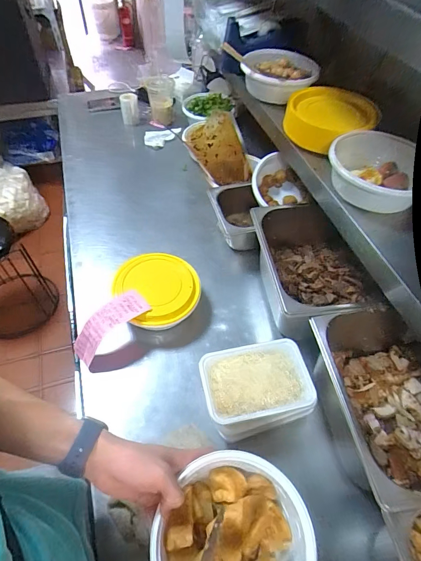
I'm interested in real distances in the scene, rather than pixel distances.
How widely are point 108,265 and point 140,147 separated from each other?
486mm

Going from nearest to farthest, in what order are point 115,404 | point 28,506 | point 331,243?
point 28,506, point 115,404, point 331,243

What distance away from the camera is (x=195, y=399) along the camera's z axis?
0.587 metres

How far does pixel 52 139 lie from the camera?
1.870 metres

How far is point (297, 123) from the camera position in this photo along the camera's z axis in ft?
2.122

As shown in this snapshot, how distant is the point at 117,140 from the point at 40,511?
0.998 metres

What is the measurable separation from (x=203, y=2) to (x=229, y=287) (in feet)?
3.012

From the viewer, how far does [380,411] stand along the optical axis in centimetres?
57.2

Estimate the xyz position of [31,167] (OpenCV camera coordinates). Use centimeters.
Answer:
(-106.3, -66.9, 200.3)

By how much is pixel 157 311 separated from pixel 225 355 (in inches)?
6.00

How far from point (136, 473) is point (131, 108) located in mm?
1083

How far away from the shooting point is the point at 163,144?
1.083 meters

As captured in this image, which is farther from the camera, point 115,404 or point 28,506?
point 115,404

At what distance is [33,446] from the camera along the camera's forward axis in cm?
34.7

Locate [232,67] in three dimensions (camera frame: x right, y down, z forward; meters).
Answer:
(0.053, -0.520, 0.823)

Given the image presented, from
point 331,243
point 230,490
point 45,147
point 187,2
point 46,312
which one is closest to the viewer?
point 230,490

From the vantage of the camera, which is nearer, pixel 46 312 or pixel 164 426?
pixel 164 426

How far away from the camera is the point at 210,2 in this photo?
101.5cm

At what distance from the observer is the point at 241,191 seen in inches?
32.05

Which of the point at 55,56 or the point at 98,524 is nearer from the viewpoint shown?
the point at 98,524

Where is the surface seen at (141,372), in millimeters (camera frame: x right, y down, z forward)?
(-129, 171, 626)

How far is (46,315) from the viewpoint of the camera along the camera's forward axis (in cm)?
156.5

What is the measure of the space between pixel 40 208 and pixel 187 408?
1.701m
